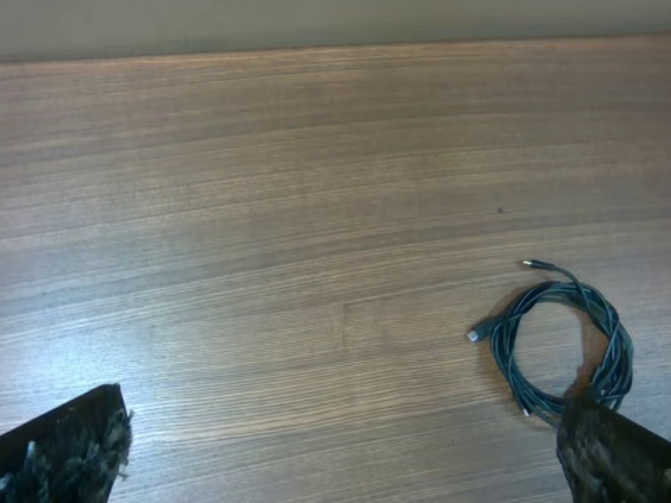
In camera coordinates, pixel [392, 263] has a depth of 0.423 m.
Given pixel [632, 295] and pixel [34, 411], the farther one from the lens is pixel [632, 295].
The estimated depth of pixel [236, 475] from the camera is 0.362 m.
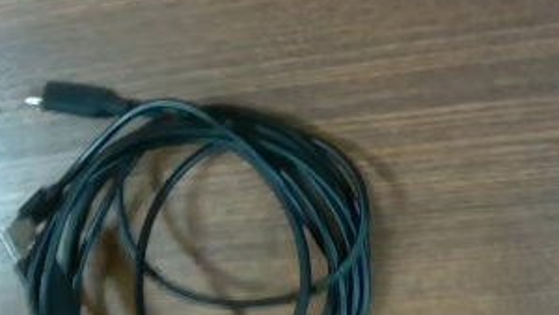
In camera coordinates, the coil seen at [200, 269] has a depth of 0.229 m.
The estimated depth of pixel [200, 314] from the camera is 0.228 m.
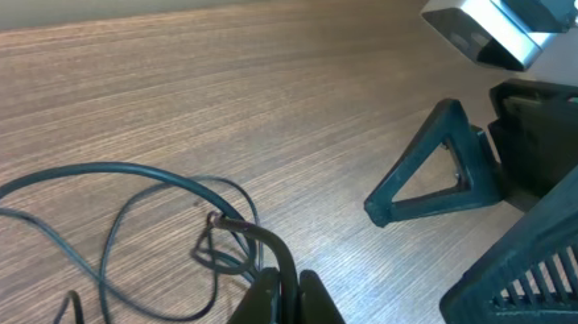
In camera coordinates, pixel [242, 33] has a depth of 0.539 m.
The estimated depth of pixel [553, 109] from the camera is 0.172 m.
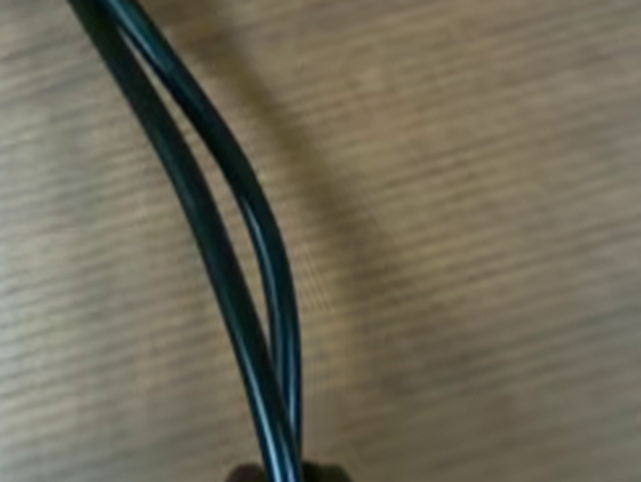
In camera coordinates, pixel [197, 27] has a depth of 0.108 m.
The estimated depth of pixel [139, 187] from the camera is 0.109 m.
